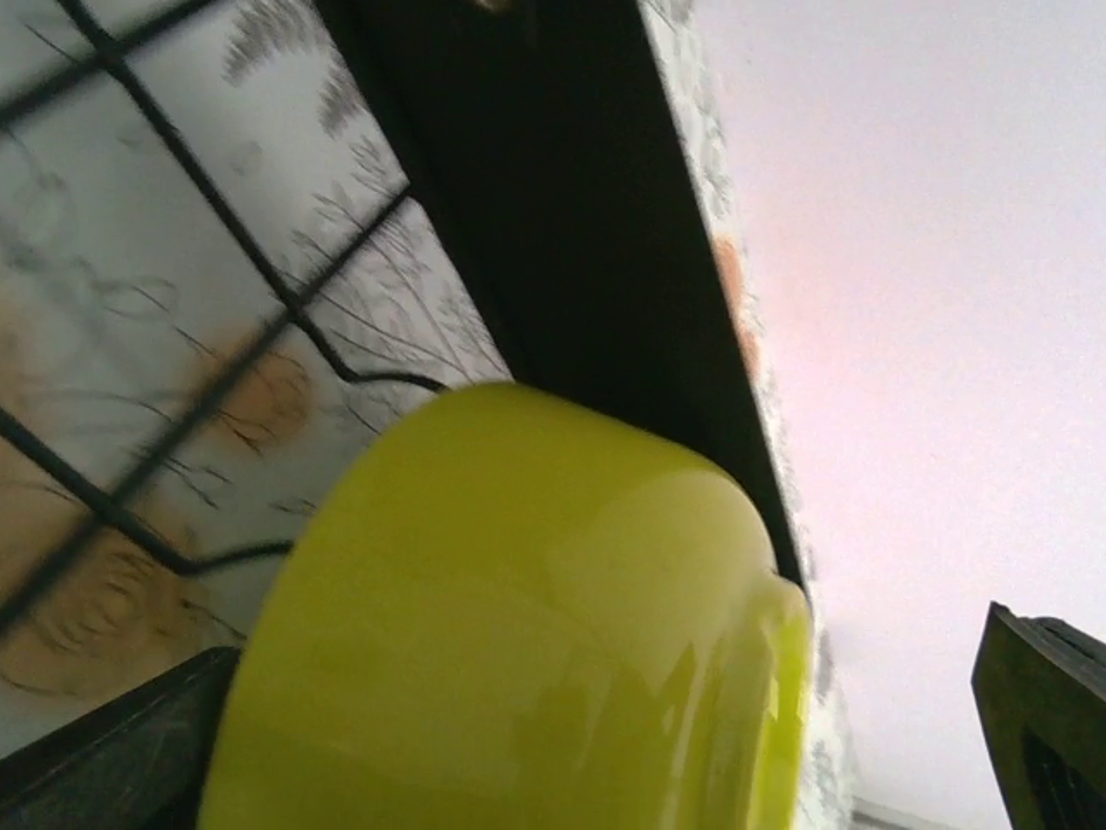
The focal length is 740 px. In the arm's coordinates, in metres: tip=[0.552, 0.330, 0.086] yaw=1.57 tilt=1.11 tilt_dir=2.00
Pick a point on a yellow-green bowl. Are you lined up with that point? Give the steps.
Yellow-green bowl: at (526, 664)
Where the gripper would land if lowered straight down: (617, 685)
Gap right in the image ~ -0.021 m
Gap up in the image ~ 0.010 m
Image right, in the arm's axes = (cos(yaw), sin(yaw)) = (cos(1.57), sin(1.57)) = (0.001, 1.000)
Image up, in the arm's axes = (-sin(yaw), cos(yaw)) = (-1.000, 0.001)
Move = gap right * image right + gap up * image up = -0.021 * (0.001, 1.000) + 0.010 * (-1.000, 0.001) = (-0.010, -0.021) m
Goal = tip + move = (0.552, 0.330) + (-0.010, -0.021) = (0.542, 0.309) m
Length of the move = sqrt((-0.010)**2 + (-0.021)**2) = 0.023 m
Lined up (within 0.02 m)? 0.023 >= 0.02, so no
